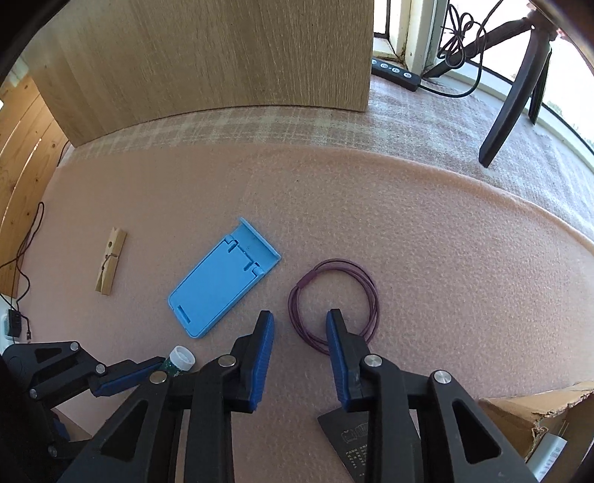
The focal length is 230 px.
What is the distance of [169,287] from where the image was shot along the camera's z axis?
145 mm

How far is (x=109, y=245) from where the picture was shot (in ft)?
0.512

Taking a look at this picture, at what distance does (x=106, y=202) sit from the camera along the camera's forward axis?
191mm

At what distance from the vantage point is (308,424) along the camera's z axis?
0.340 ft

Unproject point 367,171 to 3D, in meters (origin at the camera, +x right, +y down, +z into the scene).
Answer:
(0.049, -0.050, 0.152)

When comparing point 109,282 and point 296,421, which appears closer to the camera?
point 296,421

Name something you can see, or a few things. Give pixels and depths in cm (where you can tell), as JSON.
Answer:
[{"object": "green tube", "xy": [177, 363], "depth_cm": 11.3}, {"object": "purple cord", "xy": [334, 303]}, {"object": "cardboard box", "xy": [538, 414]}]

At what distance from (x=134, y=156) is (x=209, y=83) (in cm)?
11.9

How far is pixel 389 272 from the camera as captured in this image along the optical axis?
5.02 inches

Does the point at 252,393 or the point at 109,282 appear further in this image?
the point at 109,282

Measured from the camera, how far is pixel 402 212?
0.456ft

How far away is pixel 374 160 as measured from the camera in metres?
0.152

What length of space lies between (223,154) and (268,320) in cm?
13.7

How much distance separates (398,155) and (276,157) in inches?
3.64

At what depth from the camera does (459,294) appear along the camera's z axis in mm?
116

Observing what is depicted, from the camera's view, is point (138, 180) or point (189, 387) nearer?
point (189, 387)

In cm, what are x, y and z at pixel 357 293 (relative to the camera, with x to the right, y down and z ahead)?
(3.5, 2.9, 12.6)
